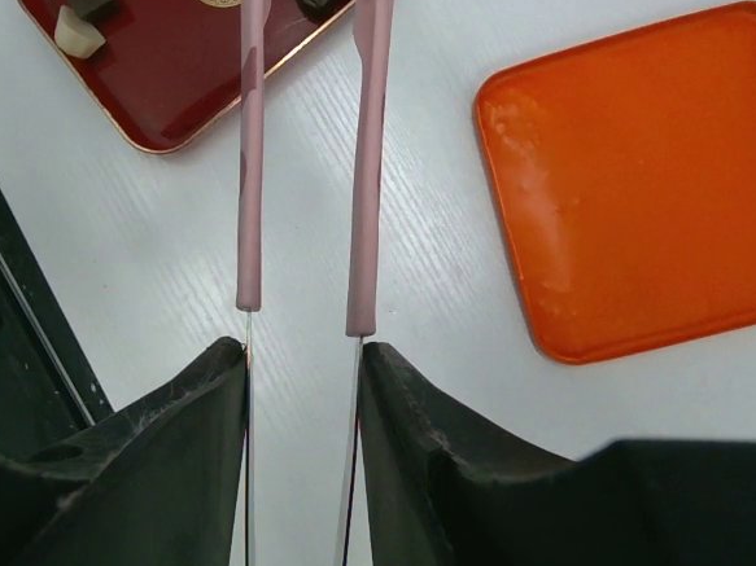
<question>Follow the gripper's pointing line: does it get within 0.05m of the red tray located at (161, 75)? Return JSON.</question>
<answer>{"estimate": false}</answer>
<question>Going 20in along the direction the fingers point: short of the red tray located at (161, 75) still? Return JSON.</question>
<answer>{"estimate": false}</answer>
